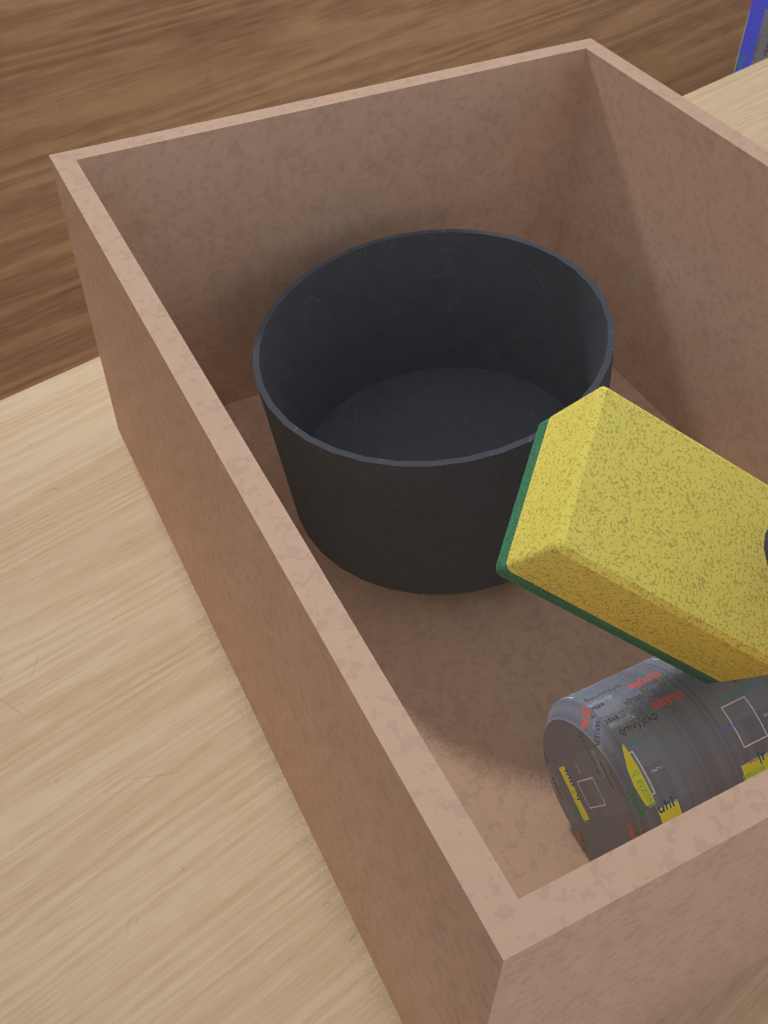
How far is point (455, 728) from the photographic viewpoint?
1.467 feet

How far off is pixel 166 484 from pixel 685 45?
1208 millimetres

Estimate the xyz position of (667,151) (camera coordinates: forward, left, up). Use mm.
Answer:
(514, -145, 184)

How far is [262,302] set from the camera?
0.559 m

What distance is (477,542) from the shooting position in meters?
0.461

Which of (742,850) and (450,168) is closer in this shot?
(742,850)

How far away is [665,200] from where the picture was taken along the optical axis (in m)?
0.527

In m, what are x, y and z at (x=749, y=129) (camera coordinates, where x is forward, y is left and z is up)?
(0.845, -0.308, 0.322)

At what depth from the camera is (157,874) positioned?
15.91 inches

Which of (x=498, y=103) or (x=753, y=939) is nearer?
(x=753, y=939)

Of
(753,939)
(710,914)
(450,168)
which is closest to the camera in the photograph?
(710,914)

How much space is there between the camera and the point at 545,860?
1.331 feet

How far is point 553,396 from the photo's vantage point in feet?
1.858

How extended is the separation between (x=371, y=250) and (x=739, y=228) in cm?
18.3

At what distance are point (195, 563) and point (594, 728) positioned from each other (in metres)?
0.202

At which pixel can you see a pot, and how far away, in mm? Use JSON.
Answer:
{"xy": [425, 390], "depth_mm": 582}

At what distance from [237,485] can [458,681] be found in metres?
0.190

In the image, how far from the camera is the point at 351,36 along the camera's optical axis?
39.30 inches
